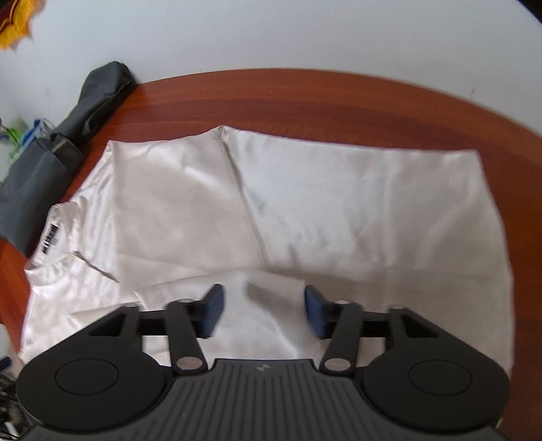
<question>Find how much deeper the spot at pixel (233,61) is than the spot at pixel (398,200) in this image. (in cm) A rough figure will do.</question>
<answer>Estimated 20 centimeters.</answer>
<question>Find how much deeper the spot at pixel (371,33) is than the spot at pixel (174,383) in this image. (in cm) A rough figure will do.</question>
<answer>Estimated 25 centimeters.</answer>
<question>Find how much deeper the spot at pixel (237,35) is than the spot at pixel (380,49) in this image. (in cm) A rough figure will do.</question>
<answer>Estimated 6 centimeters.</answer>
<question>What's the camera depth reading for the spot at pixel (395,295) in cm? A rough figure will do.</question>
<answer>Somewhere near 20 centimeters.</answer>
